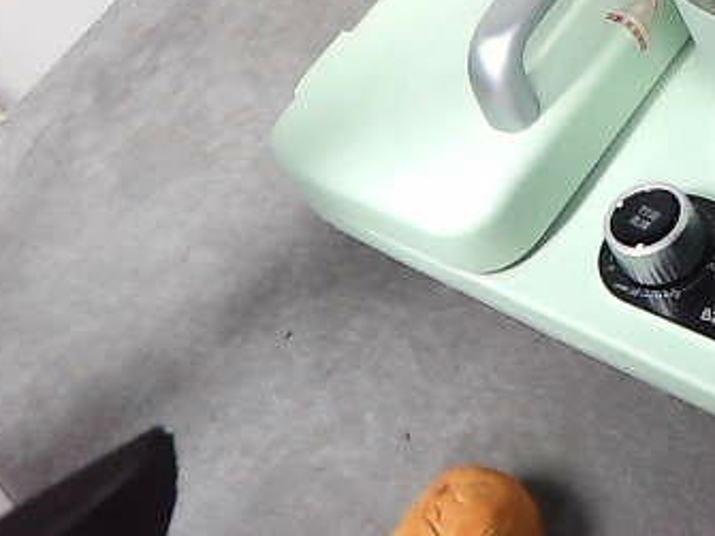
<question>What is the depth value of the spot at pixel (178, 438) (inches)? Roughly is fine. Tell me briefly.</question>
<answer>The spot at pixel (178, 438) sits 20 inches from the camera.</answer>
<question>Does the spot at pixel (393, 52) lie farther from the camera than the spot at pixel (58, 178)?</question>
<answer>no</answer>
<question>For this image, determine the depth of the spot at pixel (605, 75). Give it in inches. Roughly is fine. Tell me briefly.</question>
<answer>The spot at pixel (605, 75) lies at roughly 15 inches from the camera.</answer>
